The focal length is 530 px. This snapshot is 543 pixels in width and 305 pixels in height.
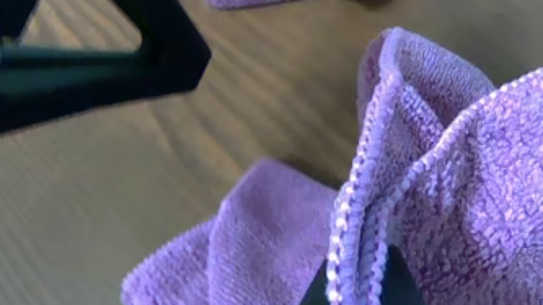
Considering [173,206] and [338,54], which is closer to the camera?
[173,206]

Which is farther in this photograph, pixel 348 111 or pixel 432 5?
pixel 432 5

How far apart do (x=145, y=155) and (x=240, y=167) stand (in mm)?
49

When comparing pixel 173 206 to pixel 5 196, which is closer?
pixel 173 206

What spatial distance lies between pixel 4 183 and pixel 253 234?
0.150 metres

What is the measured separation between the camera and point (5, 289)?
0.846 ft

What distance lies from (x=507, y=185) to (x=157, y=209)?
18.7 centimetres

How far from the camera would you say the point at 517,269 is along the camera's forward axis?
0.106 m

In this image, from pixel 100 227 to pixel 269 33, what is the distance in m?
0.135

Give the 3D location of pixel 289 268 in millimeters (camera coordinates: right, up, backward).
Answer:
(7, -41, -197)

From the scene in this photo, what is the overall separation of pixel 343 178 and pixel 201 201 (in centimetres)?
6.7

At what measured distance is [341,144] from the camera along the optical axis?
260mm

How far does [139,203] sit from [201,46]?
0.133m

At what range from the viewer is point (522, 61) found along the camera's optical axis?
263 millimetres

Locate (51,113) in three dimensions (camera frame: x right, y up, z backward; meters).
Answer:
(-0.047, 0.009, -0.124)

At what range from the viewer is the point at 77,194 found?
276mm

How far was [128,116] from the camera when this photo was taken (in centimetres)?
29.5

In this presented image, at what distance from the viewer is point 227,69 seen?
0.980ft

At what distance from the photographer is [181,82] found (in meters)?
0.153

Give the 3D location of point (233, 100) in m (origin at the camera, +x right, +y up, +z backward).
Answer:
(-0.019, 0.028, -0.287)

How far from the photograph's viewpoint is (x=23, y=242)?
26.8cm
